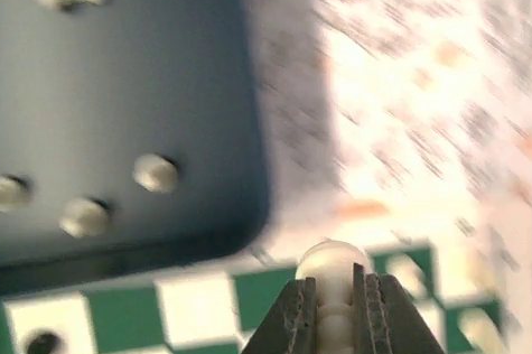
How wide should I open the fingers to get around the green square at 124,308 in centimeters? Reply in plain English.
The real-world width of the green square at 124,308 is close to 3.4 centimeters.
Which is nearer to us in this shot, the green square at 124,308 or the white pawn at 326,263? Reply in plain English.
Depth-wise, of the green square at 124,308 and the white pawn at 326,263, the nearer is the white pawn.
